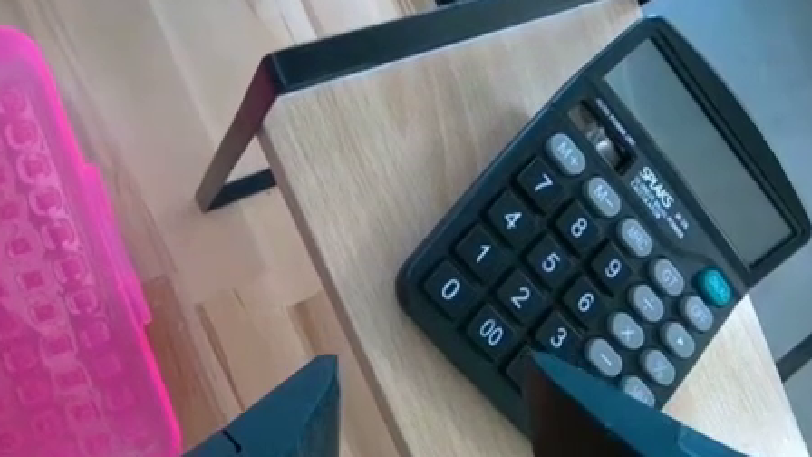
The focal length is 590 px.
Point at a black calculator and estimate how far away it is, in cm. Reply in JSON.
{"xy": [589, 260], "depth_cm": 21.9}
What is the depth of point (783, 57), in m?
2.03
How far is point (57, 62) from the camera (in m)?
0.31
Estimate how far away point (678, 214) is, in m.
0.23
